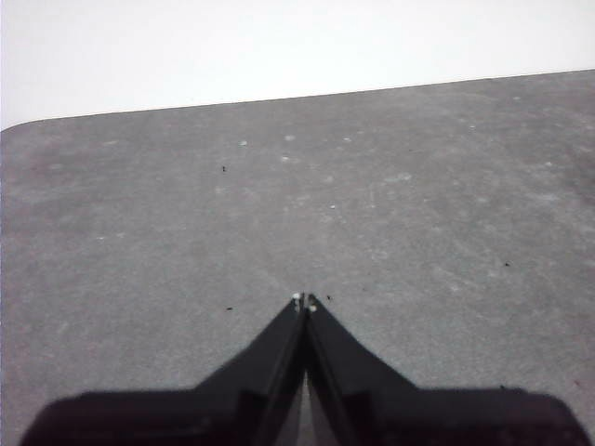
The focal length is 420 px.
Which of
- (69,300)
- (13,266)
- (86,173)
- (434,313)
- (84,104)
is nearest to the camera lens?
(434,313)

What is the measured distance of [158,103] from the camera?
2.360ft

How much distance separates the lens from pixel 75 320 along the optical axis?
1.008ft

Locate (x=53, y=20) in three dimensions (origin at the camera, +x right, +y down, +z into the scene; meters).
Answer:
(-0.373, -0.302, 0.628)

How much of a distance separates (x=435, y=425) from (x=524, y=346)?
25.9 cm

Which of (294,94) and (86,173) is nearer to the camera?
(86,173)

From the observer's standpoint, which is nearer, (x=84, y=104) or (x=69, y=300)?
(x=69, y=300)

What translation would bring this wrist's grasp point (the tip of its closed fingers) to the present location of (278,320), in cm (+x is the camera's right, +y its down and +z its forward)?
(-0.7, -0.1, -2.1)

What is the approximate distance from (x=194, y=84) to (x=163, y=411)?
2.391 feet

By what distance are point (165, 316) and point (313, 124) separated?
413mm

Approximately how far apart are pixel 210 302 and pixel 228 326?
0.101ft

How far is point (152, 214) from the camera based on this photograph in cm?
42.9

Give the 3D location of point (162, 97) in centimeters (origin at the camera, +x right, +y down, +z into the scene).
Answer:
(-24.0, -21.4, 71.5)

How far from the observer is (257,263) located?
0.355 metres

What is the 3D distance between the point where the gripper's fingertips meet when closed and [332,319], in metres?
0.024

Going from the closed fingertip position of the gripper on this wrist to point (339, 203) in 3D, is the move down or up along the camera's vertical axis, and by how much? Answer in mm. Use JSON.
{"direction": "up", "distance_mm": 47}

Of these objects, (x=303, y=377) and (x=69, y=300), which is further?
(x=69, y=300)

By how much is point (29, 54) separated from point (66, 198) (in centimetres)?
33.1

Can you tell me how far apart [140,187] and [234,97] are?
0.320 meters

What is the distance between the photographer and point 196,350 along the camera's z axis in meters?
0.279

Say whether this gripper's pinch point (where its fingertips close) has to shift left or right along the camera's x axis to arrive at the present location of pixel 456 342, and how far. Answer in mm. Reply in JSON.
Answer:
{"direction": "right", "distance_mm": 99}

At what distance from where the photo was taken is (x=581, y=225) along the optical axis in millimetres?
385

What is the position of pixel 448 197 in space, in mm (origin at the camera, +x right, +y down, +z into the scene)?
(149, -27, 437)

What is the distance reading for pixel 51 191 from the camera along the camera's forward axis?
481 mm

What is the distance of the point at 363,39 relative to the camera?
2.398ft

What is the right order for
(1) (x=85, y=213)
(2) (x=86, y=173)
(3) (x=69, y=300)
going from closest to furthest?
1. (3) (x=69, y=300)
2. (1) (x=85, y=213)
3. (2) (x=86, y=173)

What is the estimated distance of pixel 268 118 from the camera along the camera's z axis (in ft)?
2.204
